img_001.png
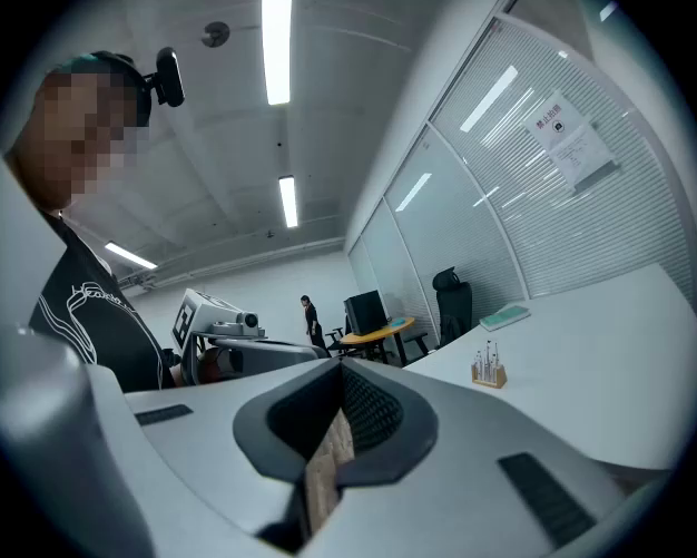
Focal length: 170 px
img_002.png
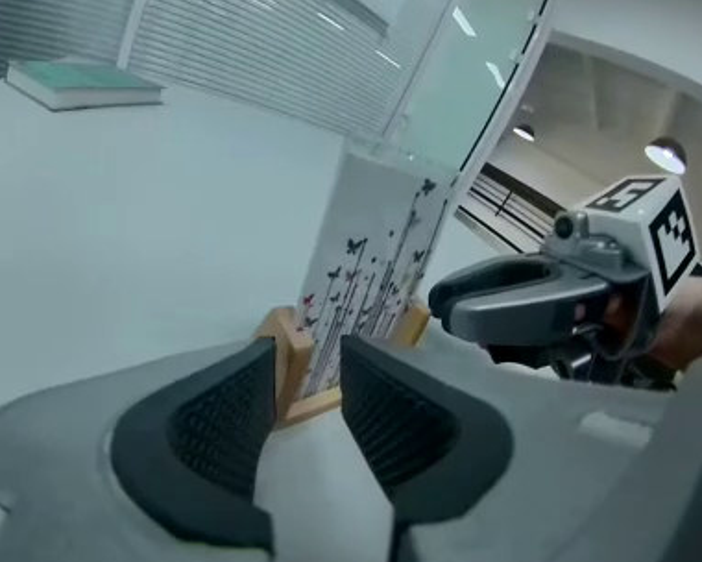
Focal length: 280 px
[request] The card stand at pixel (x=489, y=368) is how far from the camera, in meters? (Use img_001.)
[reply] 0.38
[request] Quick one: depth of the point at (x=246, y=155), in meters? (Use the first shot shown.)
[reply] 2.06
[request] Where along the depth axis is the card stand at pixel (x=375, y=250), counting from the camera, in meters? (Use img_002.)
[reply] 0.13
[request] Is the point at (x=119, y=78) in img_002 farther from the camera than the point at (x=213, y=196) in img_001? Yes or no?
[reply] No.
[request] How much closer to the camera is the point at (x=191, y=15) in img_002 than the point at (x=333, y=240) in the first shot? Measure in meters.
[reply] 3.59
